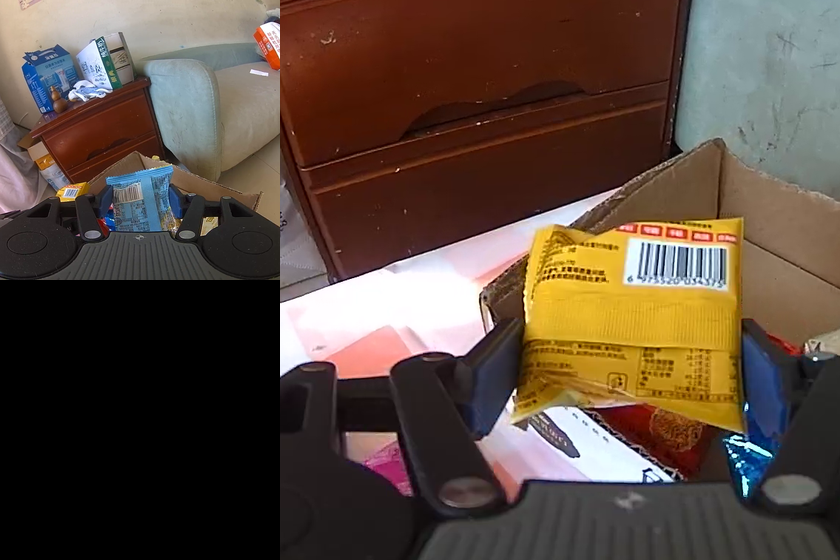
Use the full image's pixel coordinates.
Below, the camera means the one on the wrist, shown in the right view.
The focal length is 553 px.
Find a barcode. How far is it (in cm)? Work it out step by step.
Position in the image: (676, 265)
Edge pixels: (625, 261), (727, 267)
Span in pixels = sqrt((727 - 625)^2 + (267 - 261)^2) = 102 px
Actual span: about 2.8 cm
Distance from the camera = focal length * actual span / span in pixels = 553 * 2.8 / 102 = 15.2 cm
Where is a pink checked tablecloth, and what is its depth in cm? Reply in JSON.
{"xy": [289, 333], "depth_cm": 28.3}
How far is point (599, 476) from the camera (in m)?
0.22
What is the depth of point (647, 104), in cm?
64.9
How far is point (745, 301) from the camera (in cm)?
32.2
